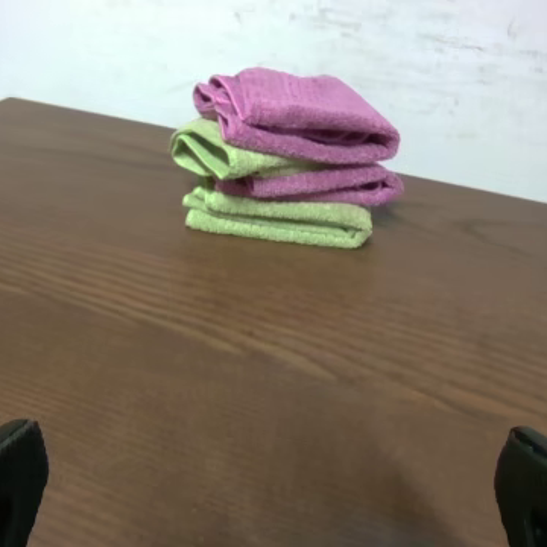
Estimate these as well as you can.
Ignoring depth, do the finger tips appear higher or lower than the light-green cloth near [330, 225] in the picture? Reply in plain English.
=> The finger tips are lower in the picture.
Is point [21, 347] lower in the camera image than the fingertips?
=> No.
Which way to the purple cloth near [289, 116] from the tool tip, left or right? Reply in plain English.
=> Horizontally, the purple cloth near [289, 116] is offset from the gripper to the right.
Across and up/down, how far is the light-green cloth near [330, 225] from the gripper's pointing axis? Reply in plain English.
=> In gripper coordinates, pointing the fingers straight at the light-green cloth near [330, 225] calls for a shift of 53 millimetres to the right and 78 millimetres down.
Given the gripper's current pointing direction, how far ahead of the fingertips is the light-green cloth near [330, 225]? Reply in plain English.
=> Ignoring sideways offset, the light-green cloth near [330, 225] is ahead of the fingertips along the tool axis by 331 millimetres.
